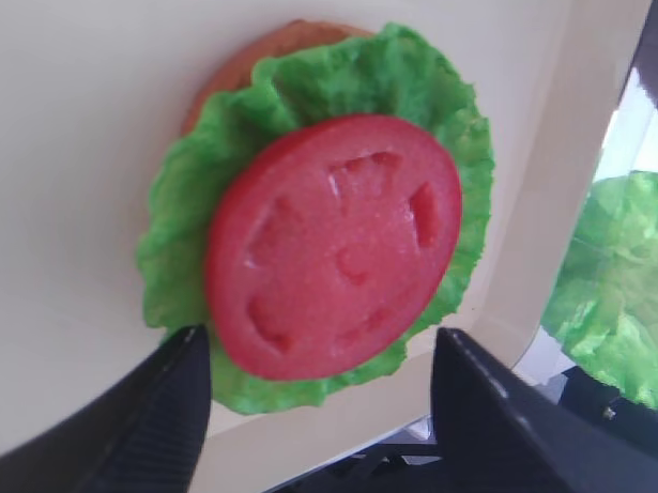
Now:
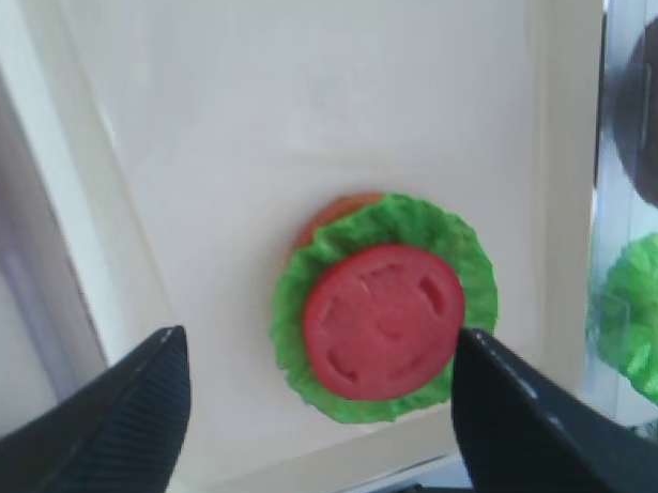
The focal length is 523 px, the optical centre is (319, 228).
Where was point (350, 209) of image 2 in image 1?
[322, 36]
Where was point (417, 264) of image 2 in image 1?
[418, 158]
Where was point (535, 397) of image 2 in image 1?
on the gripper
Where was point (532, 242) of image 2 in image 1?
[514, 161]
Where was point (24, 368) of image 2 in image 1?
out of view
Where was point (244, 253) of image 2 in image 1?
[95, 93]
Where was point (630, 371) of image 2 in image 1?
[562, 331]
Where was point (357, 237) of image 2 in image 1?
[330, 93]
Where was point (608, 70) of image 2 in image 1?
out of view
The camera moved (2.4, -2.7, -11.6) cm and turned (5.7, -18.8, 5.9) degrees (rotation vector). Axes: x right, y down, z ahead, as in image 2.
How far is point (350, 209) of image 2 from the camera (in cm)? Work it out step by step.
In image 1: (322, 36)
Lens distortion: small
Without the rotation = (322, 36) rotated by (-5.7, 18.8, -5.9) degrees = (479, 77)
Shift in y = 77 − 209 = -132 px
Pixels from centre = 77 − 228 = -151 px
Depth = (focal length × move down − pixels from centre × move ahead) ÷ shift = (523 × (-2.7) − (-151) × (-11.6)) ÷ (-132) = (-1412.1 − 1751.6) ÷ (-132) = -3163.7 ÷ (-132) = 24.0 cm
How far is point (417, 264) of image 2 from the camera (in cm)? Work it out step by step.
In image 1: (418, 158)
Lens distortion: small
Without the rotation = (418, 158) rotated by (-5.7, 18.8, -5.9) degrees = (606, 185)
Shift in x = 606 − 417 = 189 px
Pixels from centre = 606 − 319 = 287 px
Depth = (focal length × move right − pixels from centre × move ahead) ÷ shift = (523 × 2.4 − 287 × (-11.6)) ÷ 189 = (1255.2 − (-3329.2)) ÷ 189 = 4584.4 ÷ 189 = 24.3 cm
